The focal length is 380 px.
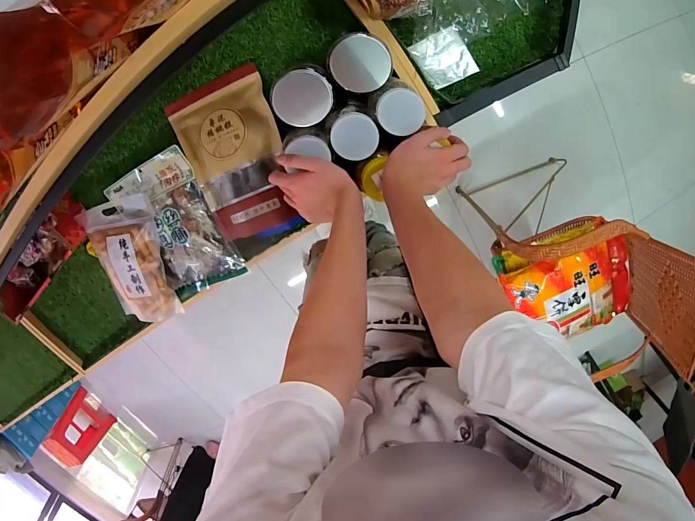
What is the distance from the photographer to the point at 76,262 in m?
0.76

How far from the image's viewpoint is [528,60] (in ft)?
2.12

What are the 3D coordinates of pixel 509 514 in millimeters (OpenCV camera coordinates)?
(109, 156, 183)

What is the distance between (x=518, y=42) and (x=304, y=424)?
0.80 meters

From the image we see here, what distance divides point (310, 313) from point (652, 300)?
1.01 m

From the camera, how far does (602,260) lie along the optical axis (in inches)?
34.88

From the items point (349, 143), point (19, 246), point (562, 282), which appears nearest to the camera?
point (19, 246)

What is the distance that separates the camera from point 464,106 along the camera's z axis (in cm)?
64.1

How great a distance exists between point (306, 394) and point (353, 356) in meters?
0.07

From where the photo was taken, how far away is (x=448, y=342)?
342 millimetres

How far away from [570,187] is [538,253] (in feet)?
2.16

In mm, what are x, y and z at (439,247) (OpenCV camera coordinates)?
(98, -14, 393)

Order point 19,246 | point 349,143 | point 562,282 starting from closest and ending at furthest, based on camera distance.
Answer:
point 19,246 < point 349,143 < point 562,282

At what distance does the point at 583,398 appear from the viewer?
227 mm

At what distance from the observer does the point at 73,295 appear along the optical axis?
0.81 m

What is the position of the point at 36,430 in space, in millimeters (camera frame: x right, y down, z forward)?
(-1648, 903, 1354)

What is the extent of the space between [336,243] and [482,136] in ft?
3.72

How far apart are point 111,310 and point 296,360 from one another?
2.521 ft

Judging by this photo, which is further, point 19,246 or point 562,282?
point 562,282

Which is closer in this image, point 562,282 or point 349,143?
point 349,143

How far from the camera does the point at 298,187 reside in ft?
1.78

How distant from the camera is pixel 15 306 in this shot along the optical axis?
73.2 centimetres
